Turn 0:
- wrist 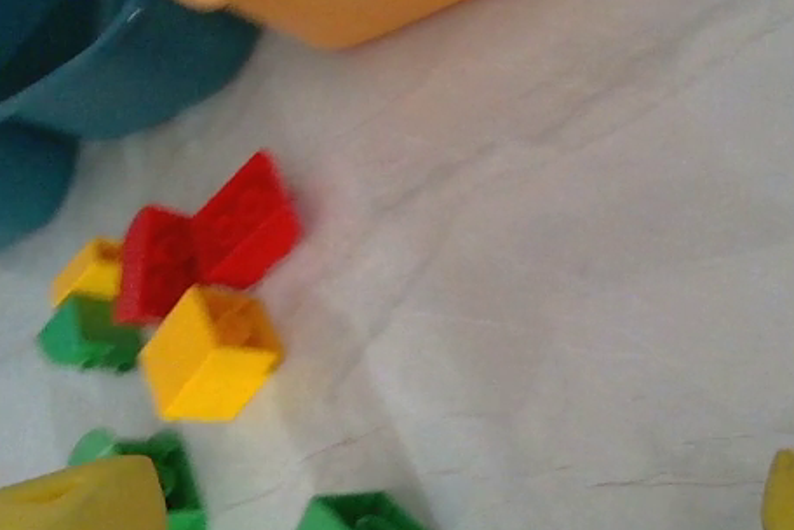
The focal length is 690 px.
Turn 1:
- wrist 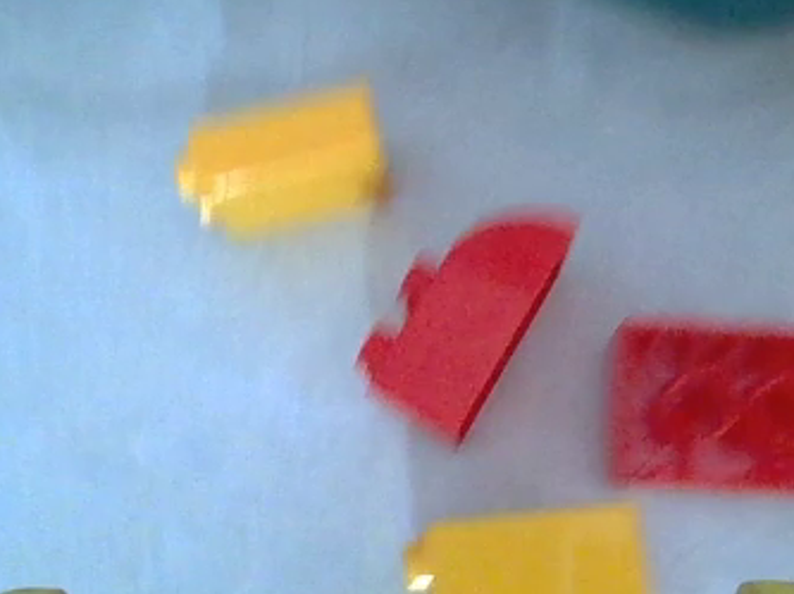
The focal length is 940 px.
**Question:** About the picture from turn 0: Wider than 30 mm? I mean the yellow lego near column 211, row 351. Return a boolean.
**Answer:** True

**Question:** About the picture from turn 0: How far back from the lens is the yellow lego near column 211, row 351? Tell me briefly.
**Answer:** 236 mm or so.

